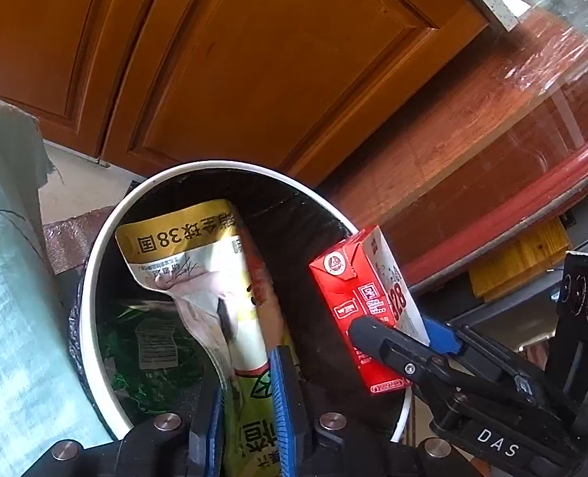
Distance from the spot at (142, 448) to the spot at (344, 2)?
A) 534 mm
B) 149 mm
C) 282 mm
A
Find the depth of the spot at (311, 403).
A) 42 mm
B) 86 mm
B
What distance separates the spot at (2, 391) from the camera?
A) 18 mm
B) 40 mm
C) 89 mm
D) 8 mm
C
how far is the spot at (215, 268) from the spot at (268, 220) in real life
A) 57 mm
B) 109 mm
B
